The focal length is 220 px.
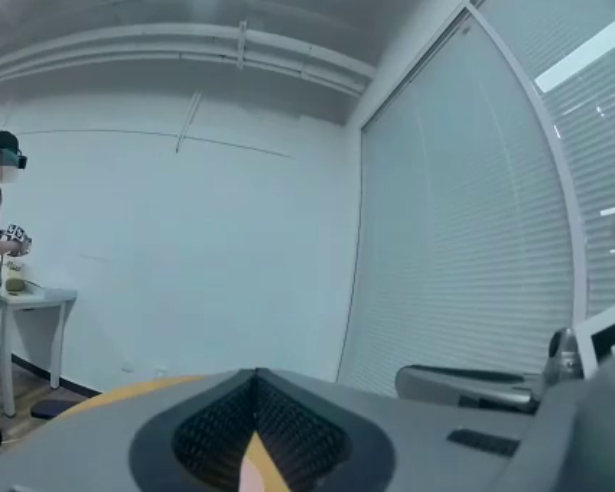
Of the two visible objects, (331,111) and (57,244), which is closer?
(57,244)

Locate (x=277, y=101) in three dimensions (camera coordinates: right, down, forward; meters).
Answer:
(-0.216, -1.358, 1.851)

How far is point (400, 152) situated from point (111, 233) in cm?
193.4

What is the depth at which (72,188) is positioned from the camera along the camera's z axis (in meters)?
1.046

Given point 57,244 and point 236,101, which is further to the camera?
point 236,101

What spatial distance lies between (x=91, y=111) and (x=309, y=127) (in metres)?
2.057

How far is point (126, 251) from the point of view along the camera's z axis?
1.135 meters

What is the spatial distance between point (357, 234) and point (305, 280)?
474 millimetres

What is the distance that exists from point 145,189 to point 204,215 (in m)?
0.505

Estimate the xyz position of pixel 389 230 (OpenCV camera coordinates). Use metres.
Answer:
(0.447, -0.089, 1.207)

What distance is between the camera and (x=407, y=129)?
1186 millimetres

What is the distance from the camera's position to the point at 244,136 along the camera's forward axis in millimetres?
1643

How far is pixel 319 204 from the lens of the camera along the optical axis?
5.658 ft

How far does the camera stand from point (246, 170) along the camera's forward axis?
5.167ft

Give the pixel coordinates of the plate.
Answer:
(254, 484)

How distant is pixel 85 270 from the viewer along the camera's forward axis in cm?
99.1

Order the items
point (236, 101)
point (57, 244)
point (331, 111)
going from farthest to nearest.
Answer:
point (331, 111) > point (236, 101) > point (57, 244)

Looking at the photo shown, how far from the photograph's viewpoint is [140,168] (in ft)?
4.222
